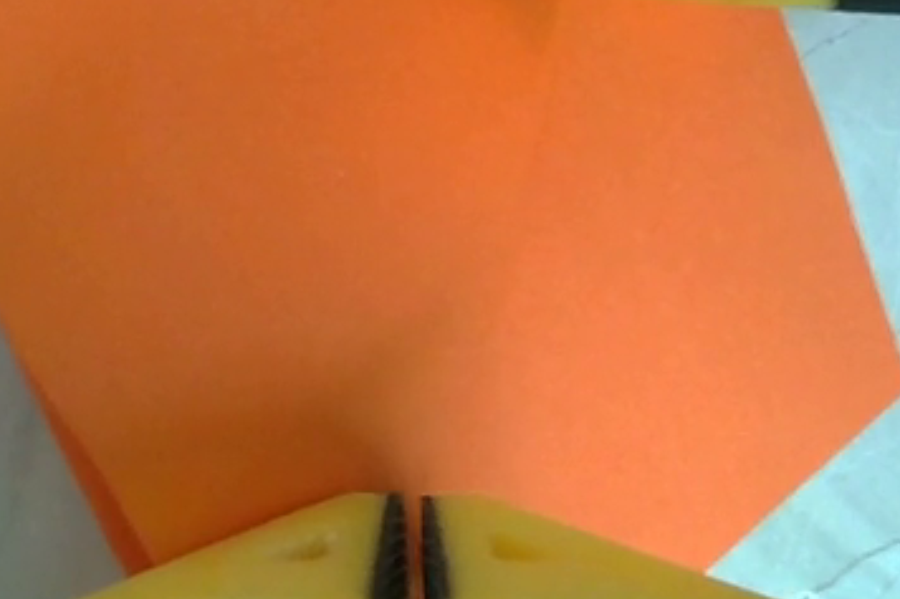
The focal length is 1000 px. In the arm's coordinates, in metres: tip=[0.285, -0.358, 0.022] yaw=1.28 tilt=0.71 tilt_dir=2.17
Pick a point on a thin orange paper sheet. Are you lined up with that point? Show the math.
Thin orange paper sheet: pixel (327, 205)
Spot straight below the gripper: (393, 537)
Error right in the picture ~ -0.008 m
Error up in the picture ~ 0.032 m
Picture right, in the arm's axes = (cos(yaw), sin(yaw)) = (cos(1.28), sin(1.28)) = (0.287, 0.958)
Picture up, in the arm's axes = (-sin(yaw), cos(yaw)) = (-0.958, 0.287)
Move = error right * picture right + error up * picture up = -0.008 * (0.287, 0.958) + 0.032 * (-0.958, 0.287) = (-0.033, 0.002) m
New position = tip + move = (0.285, -0.358) + (-0.033, 0.002) = (0.252, -0.356) m
Distance to move = sqrt((-0.033)**2 + 0.002**2) = 0.033 m
Lined up (within 0.02 m)? 0.033 >= 0.02, so no
